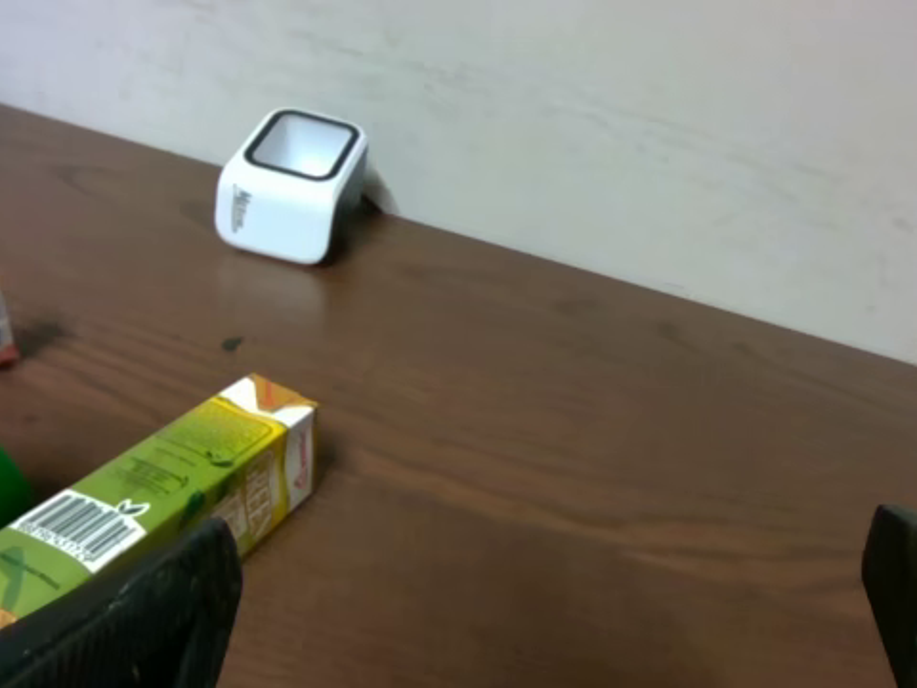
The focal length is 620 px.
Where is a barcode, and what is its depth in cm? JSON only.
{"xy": [77, 524], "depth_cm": 19.6}
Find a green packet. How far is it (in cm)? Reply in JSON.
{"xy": [222, 467], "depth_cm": 23.1}
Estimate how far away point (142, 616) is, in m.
0.073
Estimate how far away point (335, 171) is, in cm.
48.5
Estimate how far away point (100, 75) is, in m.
0.586
